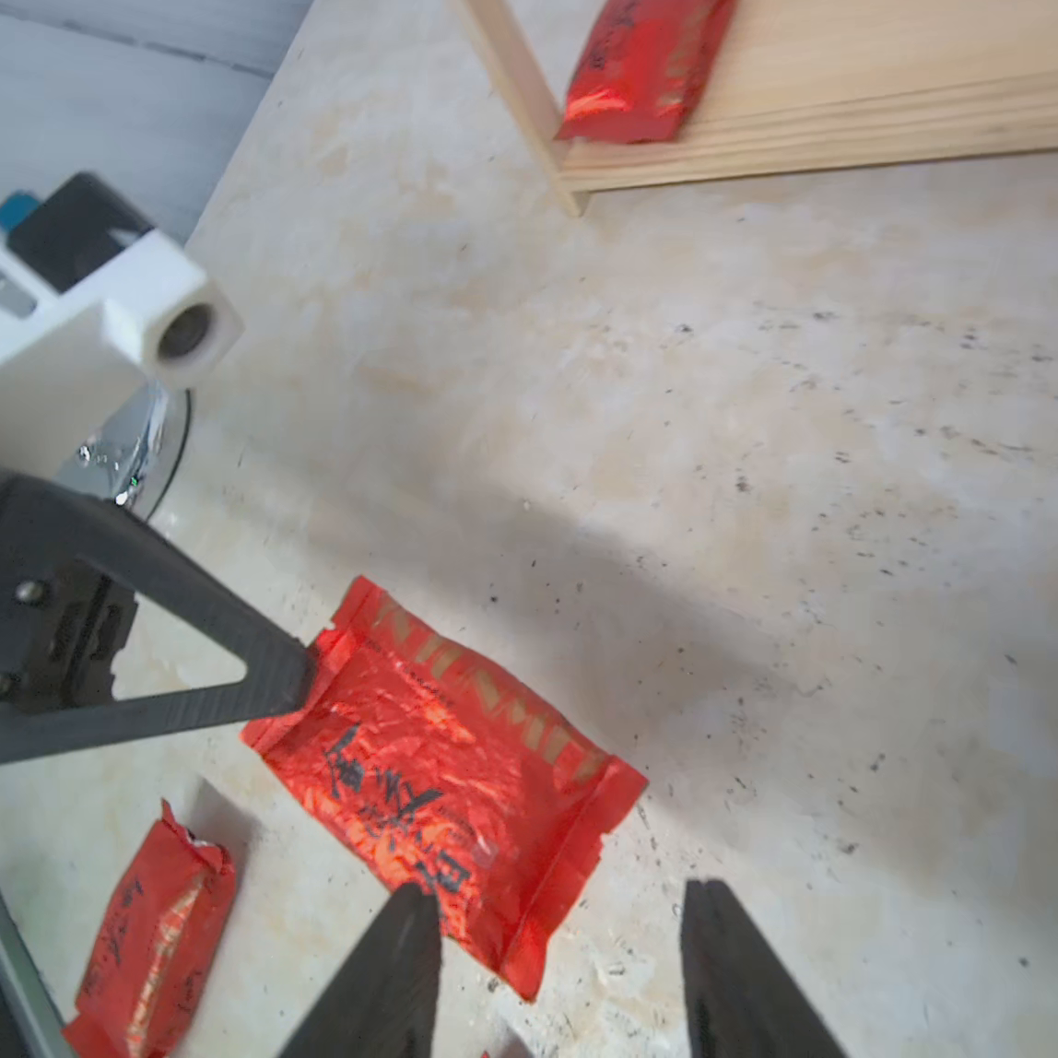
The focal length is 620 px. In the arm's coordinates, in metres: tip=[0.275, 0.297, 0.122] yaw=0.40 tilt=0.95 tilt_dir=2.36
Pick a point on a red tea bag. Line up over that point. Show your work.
Red tea bag: at (445, 778)
Going straight down, the gripper lands at: (737, 855)
Error right in the picture ≈ -0.044 m
Error up in the picture ≈ 0.017 m
Picture right, in the arm's axes = (cos(yaw), sin(yaw)) = (cos(0.40), sin(0.40)) = (0.921, 0.389)
Picture up, in the arm's axes = (-sin(yaw), cos(yaw)) = (-0.389, 0.921)
Move = error right · picture right + error up · picture up = -0.044 · (0.921, 0.389) + 0.017 · (-0.389, 0.921) = (-0.047, -0.001) m
Target = tip + move = (0.275, 0.297) + (-0.047, -0.001) = (0.228, 0.296) m
Distance to move = √((-0.047)² + (-0.001)²) = 0.047 m
Lined up to begin with (within 0.02 m)? 0.047 ≥ 0.02, so no
